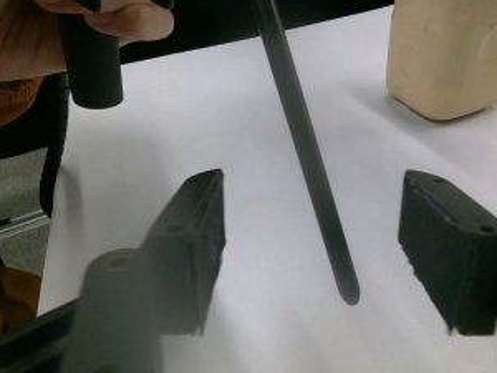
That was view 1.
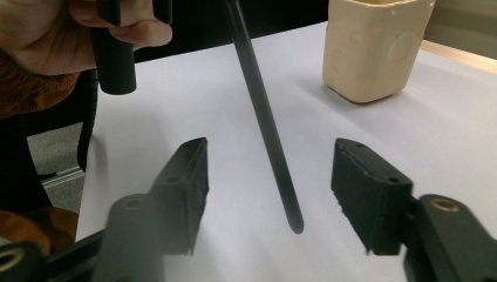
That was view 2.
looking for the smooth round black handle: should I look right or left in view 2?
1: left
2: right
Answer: 1
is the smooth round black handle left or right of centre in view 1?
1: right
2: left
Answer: 2
